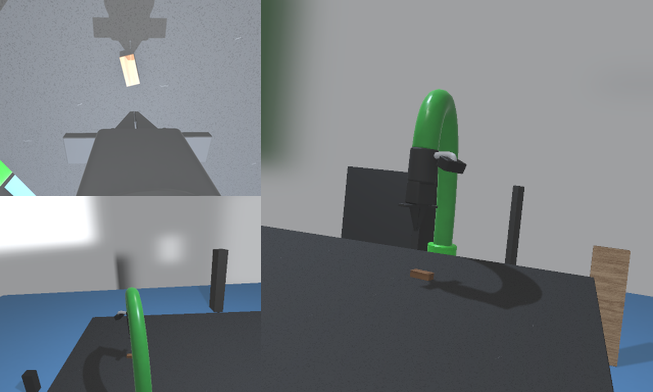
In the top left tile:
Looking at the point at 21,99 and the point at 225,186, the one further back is the point at 225,186.
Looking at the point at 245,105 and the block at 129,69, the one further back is the point at 245,105.
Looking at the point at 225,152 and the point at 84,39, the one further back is the point at 225,152.
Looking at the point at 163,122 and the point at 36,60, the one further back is the point at 163,122.
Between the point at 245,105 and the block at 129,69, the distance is 229mm.
